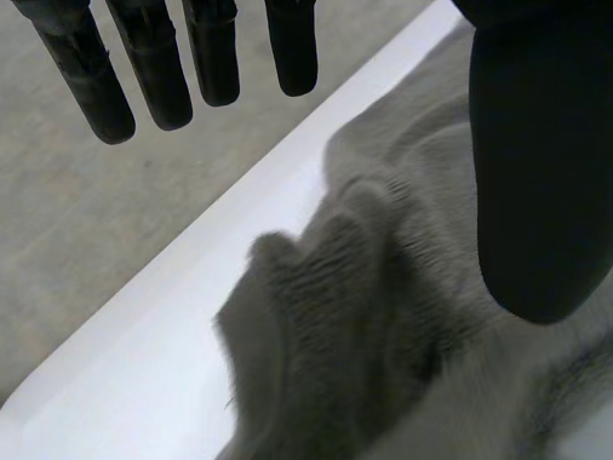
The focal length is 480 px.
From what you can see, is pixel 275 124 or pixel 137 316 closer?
pixel 137 316

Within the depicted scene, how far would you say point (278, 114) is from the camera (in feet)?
2.26

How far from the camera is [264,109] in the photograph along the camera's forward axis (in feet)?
2.23

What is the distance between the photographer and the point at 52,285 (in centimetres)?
61.0

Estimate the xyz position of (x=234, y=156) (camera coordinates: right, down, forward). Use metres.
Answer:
(-0.103, -0.105, 0.675)

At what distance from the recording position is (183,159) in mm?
648

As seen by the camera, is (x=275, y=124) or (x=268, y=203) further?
(x=275, y=124)

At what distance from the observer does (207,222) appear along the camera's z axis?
0.62m

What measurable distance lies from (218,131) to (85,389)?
0.37 metres

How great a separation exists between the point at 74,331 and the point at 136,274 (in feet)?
0.36

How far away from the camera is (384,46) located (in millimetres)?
736

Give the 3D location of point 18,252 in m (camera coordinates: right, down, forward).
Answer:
(-0.363, 0.028, 0.588)

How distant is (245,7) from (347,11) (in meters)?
0.16

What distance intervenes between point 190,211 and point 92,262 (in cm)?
14.6

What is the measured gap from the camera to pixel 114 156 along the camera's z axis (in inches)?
24.10

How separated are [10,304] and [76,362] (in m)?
0.15

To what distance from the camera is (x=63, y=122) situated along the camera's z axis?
22.90 inches

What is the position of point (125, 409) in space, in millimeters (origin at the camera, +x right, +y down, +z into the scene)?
(-141, 140, 367)

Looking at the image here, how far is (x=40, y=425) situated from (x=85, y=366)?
0.221ft

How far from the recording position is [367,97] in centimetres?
61.2
